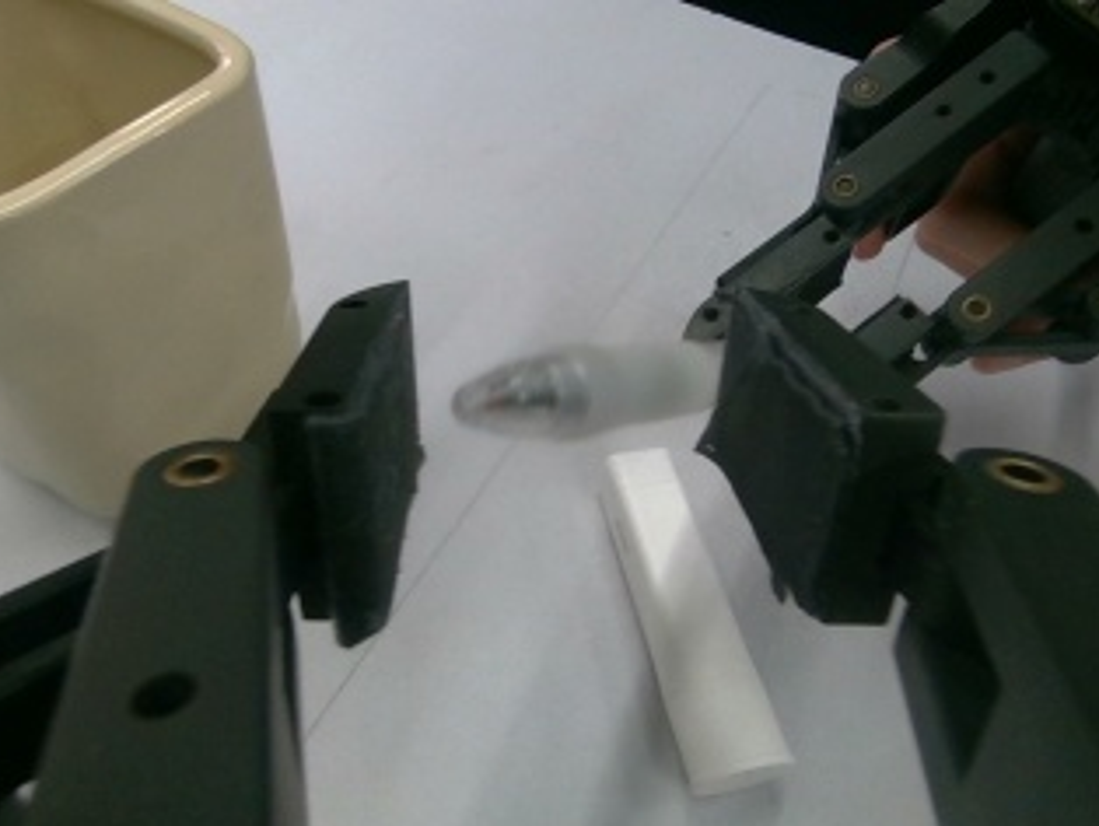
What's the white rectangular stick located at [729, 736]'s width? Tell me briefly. I'd say 0.022 m.
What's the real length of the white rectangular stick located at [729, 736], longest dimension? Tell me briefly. 0.088 m end to end.
